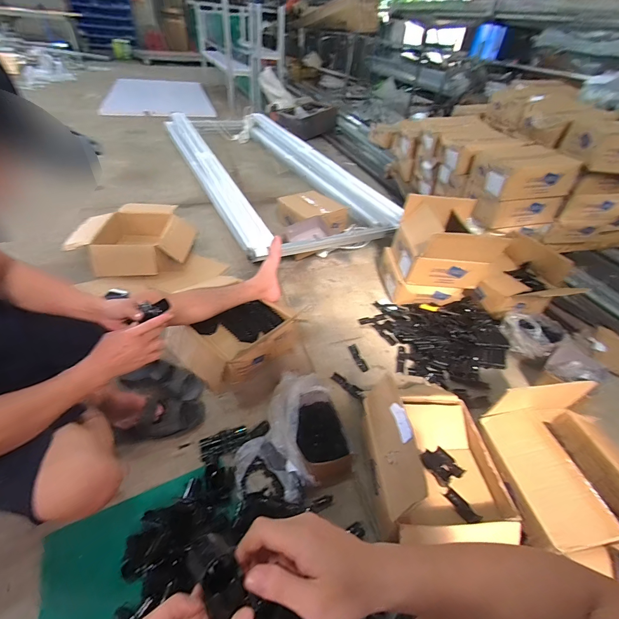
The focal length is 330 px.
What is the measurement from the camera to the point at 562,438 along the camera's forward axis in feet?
3.084

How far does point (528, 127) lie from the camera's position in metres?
1.645

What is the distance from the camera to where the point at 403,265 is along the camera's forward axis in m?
1.356

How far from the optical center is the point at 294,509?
0.783m

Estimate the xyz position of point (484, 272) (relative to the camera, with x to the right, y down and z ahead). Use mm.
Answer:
(703, -148, 1321)

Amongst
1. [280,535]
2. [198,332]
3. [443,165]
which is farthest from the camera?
[443,165]

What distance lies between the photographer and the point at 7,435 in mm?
531

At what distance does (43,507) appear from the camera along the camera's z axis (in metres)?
0.499

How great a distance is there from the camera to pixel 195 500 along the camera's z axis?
30.27 inches

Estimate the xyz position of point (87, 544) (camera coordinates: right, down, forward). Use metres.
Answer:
(-0.486, 0.514, 0.718)

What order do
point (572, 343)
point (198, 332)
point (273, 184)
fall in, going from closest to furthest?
point (198, 332), point (572, 343), point (273, 184)

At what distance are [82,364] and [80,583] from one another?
45.3 cm

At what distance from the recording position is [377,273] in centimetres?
158.0

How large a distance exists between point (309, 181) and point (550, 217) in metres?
1.422

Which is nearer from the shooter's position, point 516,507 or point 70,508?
point 70,508

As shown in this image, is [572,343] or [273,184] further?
[273,184]

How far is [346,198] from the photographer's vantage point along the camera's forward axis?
1960 mm

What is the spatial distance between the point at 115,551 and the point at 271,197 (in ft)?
6.328

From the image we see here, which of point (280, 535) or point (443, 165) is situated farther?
point (443, 165)

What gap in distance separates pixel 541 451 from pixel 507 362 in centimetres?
48.2

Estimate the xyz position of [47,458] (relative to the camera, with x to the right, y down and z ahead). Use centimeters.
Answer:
(-41.5, 23.5, 52.0)

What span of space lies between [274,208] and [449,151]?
41.01 inches

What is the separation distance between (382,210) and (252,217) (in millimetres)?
676
